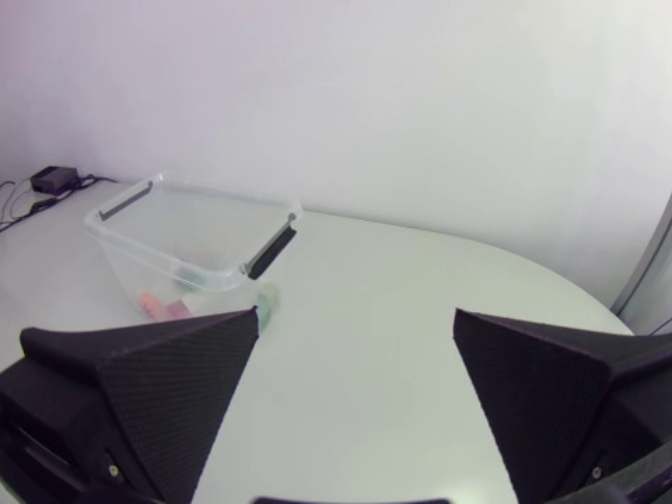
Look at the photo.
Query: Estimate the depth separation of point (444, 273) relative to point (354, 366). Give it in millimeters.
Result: 182 mm
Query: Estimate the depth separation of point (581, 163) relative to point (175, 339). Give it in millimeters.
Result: 493 mm
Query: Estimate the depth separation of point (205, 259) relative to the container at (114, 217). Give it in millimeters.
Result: 129 mm
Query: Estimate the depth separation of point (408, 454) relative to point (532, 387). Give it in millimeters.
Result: 251 mm
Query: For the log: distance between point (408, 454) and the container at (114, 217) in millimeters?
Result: 519 mm
